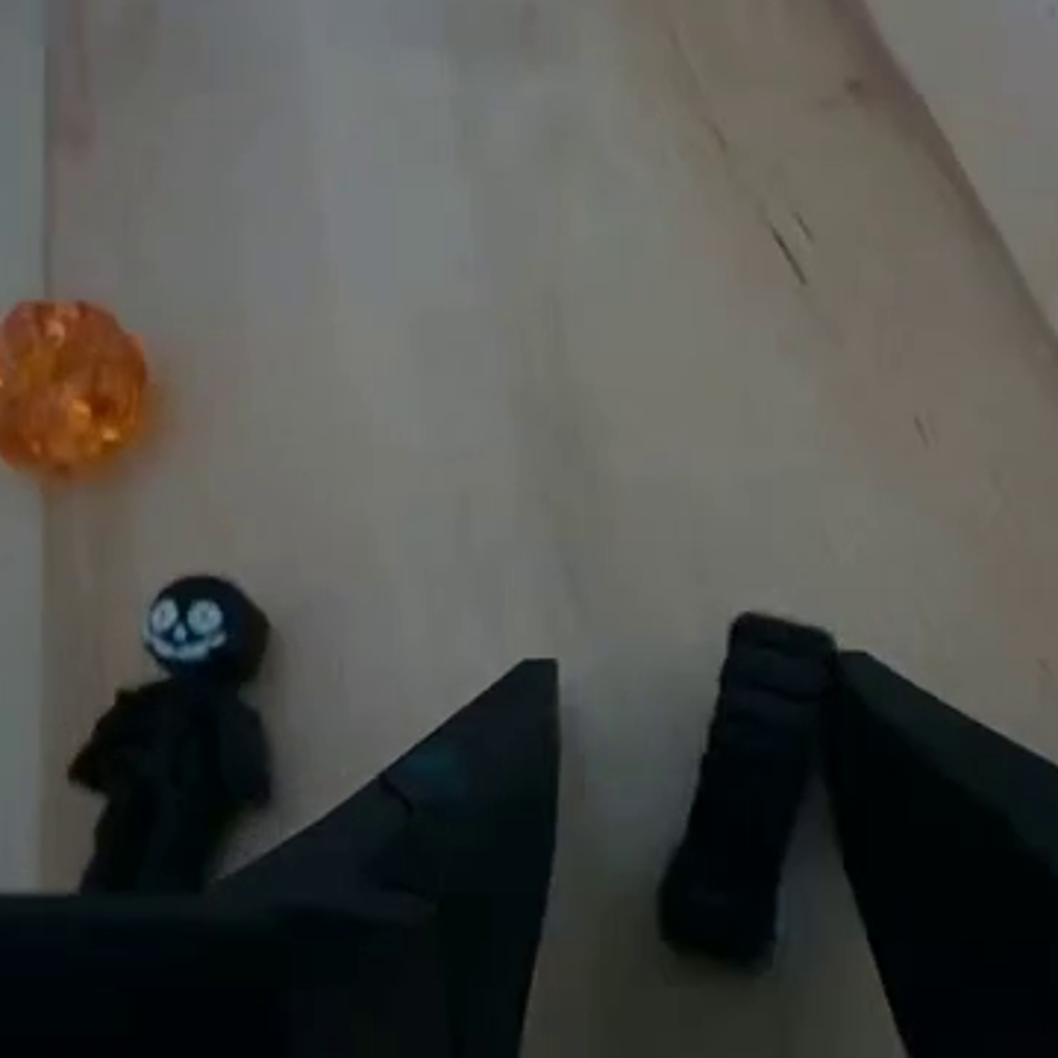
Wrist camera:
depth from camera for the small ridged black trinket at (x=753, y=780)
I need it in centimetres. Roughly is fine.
10 cm
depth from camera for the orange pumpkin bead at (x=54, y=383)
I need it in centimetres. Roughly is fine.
12 cm
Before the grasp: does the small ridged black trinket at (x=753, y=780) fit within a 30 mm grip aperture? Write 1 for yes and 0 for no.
1
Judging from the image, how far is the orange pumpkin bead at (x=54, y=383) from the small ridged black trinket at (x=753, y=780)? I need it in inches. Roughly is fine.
4 in
